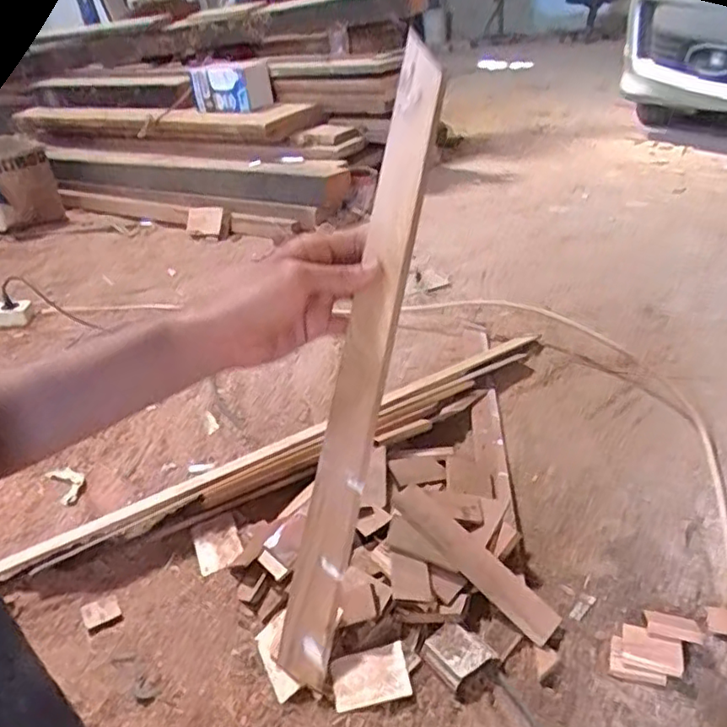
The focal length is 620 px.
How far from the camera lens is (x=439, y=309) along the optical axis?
1.074 m

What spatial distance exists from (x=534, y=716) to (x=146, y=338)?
44.0 centimetres

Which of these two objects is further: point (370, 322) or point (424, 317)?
point (424, 317)

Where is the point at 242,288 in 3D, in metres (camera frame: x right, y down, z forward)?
(-0.081, -0.050, 0.414)

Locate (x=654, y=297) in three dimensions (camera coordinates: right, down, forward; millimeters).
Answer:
(477, -108, 1009)

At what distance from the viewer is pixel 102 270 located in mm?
1560

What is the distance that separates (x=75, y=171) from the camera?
2008mm

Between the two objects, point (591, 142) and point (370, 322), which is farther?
point (591, 142)

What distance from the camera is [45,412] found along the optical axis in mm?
432

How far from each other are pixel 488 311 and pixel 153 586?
66.5cm

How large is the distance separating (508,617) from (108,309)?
1.098 m

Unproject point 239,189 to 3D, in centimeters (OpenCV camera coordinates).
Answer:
(-36.2, -50.7, 179.3)

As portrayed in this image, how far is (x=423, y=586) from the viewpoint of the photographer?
0.588 meters

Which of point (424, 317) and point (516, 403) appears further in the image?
point (424, 317)

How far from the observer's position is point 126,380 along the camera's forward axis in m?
0.434

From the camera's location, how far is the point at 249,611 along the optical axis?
63.1cm

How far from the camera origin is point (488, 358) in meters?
0.933

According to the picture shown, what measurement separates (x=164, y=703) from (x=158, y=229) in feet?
5.015

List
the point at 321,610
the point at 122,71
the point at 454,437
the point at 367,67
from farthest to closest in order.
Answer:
1. the point at 122,71
2. the point at 367,67
3. the point at 454,437
4. the point at 321,610

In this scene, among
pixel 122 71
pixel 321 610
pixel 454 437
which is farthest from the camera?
pixel 122 71

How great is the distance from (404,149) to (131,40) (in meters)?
2.379

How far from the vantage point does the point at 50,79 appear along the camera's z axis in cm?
242.1

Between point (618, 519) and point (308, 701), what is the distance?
1.233 feet
